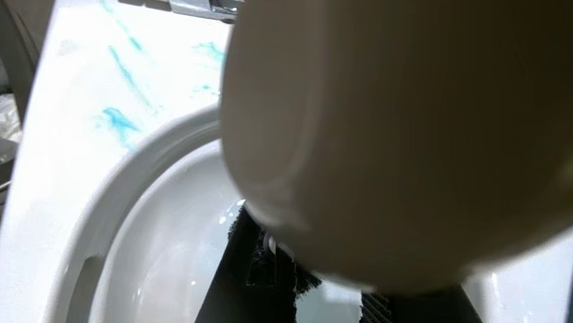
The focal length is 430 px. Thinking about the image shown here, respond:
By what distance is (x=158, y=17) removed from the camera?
315mm

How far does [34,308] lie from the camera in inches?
10.46

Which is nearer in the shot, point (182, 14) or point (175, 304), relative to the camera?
point (182, 14)

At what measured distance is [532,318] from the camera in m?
0.275

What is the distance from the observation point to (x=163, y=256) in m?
0.377

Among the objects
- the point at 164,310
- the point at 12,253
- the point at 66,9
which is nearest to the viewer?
the point at 12,253

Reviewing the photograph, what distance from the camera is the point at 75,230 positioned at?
0.916 ft

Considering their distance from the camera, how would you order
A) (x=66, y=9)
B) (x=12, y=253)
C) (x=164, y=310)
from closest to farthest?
(x=12, y=253) → (x=66, y=9) → (x=164, y=310)

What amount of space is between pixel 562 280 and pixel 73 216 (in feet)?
1.081

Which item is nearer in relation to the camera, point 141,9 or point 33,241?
point 33,241

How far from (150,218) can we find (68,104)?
0.109 metres

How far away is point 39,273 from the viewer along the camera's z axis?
0.889 ft

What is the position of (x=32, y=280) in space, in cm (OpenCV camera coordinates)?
(-16.5, 7.7, 27.0)

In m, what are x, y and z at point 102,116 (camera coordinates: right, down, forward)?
(-0.128, -0.032, 0.297)

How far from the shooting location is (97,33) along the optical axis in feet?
1.020

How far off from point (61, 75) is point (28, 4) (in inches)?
20.02

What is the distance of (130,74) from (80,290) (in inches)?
6.22

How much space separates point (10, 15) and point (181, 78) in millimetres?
276

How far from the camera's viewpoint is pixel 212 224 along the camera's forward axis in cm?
40.9

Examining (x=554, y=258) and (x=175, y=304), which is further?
(x=175, y=304)

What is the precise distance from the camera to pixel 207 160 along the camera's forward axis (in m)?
0.368

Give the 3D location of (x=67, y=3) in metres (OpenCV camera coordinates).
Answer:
(-0.161, -0.116, 0.316)

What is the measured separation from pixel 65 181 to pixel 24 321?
93mm
